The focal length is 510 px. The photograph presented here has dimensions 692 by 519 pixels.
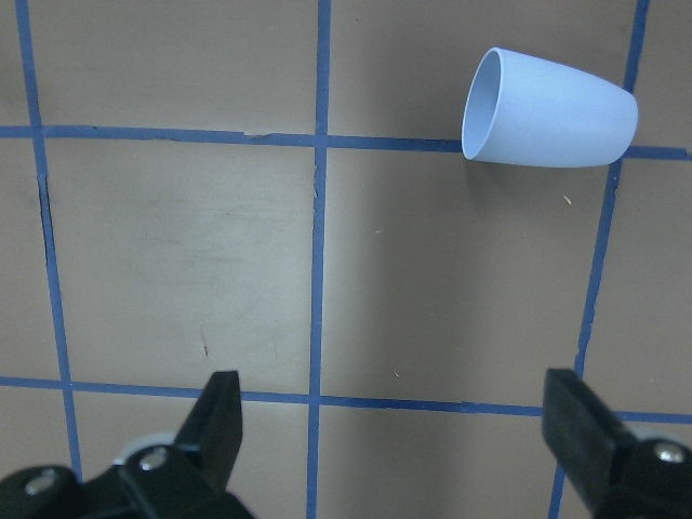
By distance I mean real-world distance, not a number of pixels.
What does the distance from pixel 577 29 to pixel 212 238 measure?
1.107 feet

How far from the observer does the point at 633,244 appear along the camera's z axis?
1.393 feet

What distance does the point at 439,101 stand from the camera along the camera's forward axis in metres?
0.402

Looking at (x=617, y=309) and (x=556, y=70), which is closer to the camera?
(x=556, y=70)

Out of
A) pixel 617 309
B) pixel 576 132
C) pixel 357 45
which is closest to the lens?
pixel 576 132

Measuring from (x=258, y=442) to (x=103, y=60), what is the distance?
36.5cm

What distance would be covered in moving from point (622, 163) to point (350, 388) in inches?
11.91

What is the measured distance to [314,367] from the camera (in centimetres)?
46.7

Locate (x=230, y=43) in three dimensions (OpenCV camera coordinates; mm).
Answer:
(-97, -168, 397)

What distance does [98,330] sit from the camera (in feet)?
1.530

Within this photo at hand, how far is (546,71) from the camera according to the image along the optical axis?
0.337 meters

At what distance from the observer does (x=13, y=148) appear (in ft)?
1.397

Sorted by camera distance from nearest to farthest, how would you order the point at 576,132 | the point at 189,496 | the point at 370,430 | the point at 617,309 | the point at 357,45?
the point at 189,496 < the point at 576,132 < the point at 357,45 < the point at 617,309 < the point at 370,430

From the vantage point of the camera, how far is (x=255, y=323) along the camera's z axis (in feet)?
1.503

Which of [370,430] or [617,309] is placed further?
[370,430]

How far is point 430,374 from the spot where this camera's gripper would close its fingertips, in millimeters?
317

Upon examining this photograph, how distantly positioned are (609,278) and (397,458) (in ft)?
0.840

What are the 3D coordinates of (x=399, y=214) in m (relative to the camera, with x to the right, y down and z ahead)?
(0.038, -0.036, 0.427)

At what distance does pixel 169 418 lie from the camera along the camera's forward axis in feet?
1.599

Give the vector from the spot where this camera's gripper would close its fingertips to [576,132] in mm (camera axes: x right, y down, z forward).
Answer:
(138, -123, 180)

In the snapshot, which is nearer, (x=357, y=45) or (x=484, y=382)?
(x=357, y=45)

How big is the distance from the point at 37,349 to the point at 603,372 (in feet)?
1.718

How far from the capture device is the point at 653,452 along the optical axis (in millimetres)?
99

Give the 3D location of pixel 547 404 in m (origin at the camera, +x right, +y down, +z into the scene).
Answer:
(0.054, 0.041, 0.142)

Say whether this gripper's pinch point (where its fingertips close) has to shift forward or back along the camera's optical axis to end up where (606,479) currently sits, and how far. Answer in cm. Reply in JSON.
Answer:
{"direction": "back", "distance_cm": 5.2}

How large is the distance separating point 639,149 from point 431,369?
0.253m

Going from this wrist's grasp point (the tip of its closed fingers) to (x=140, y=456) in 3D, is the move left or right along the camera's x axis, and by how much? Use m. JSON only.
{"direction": "left", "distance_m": 0.053}
